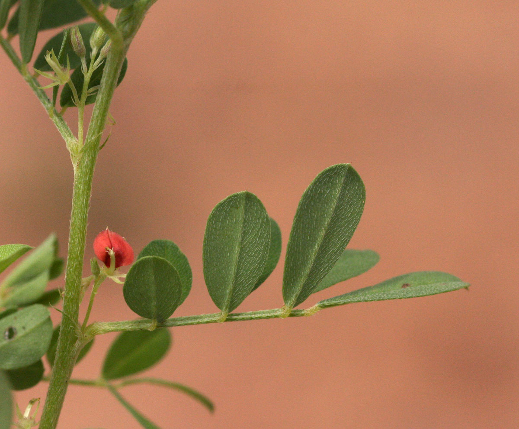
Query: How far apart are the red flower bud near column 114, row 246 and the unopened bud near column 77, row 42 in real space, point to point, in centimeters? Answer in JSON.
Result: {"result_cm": 2.3}
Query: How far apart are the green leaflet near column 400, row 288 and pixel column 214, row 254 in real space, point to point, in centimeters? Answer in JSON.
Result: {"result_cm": 2.2}
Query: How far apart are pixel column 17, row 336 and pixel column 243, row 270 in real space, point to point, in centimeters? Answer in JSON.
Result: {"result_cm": 2.6}
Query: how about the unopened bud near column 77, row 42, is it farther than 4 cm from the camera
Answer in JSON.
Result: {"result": true}
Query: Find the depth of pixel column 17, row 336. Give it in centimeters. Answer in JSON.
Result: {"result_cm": 7.8}
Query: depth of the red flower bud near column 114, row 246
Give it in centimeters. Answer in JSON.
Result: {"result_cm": 9.2}
